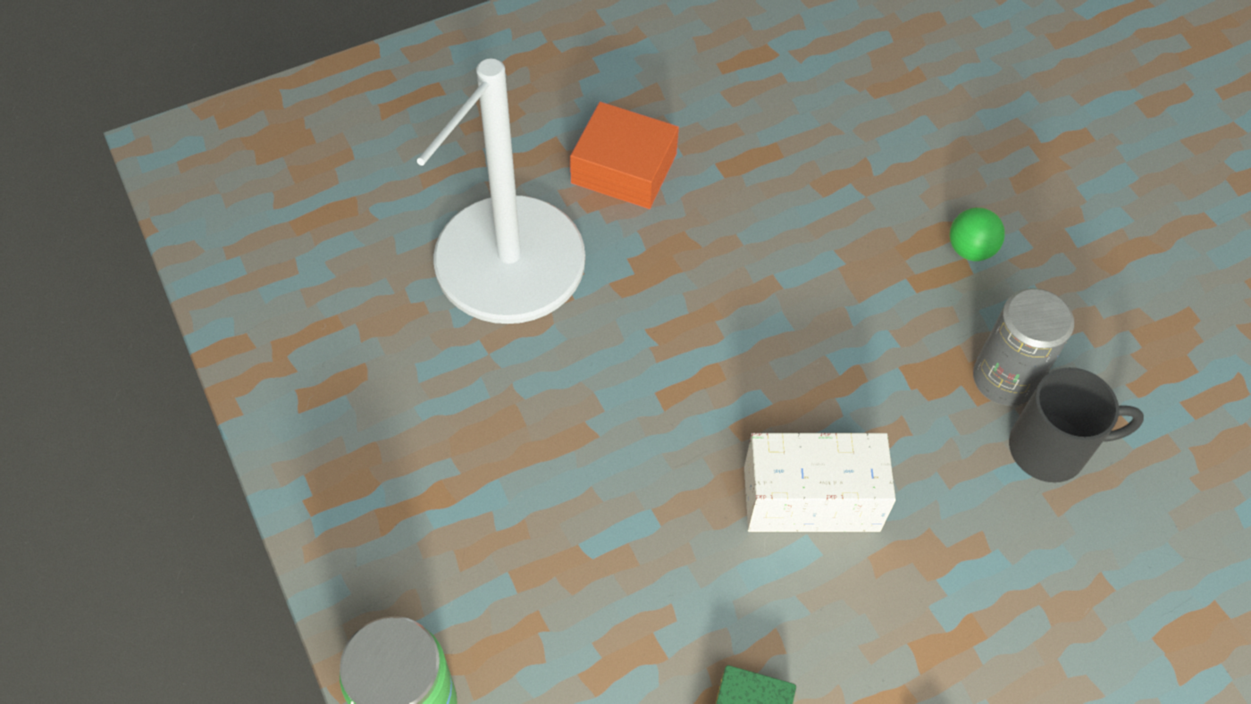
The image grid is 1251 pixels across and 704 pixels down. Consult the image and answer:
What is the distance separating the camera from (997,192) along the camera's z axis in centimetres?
143.5

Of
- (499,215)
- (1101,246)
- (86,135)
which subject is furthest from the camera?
(86,135)

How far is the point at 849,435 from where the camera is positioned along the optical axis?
1.194 m

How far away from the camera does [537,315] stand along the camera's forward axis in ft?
4.372

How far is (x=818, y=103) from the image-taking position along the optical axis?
1.496m

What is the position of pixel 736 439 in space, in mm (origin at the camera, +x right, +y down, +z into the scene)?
(110, 86, 1273)

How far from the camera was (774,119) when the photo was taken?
4.865 ft

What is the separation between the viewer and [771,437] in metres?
1.192

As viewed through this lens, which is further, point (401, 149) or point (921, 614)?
point (401, 149)

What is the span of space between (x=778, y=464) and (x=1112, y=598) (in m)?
0.337

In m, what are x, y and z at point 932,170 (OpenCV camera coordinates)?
(0.344, -0.204, 1.449)

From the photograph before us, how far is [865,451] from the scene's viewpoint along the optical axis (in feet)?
3.891

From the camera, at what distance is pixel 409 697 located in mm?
1012

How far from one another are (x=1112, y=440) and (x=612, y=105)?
627 mm

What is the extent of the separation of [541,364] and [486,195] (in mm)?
225

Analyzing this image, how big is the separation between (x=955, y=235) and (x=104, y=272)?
5.628 feet

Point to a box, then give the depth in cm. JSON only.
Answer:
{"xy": [818, 481], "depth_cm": 116.9}

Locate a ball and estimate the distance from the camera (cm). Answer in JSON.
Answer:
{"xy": [977, 234], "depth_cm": 134.3}
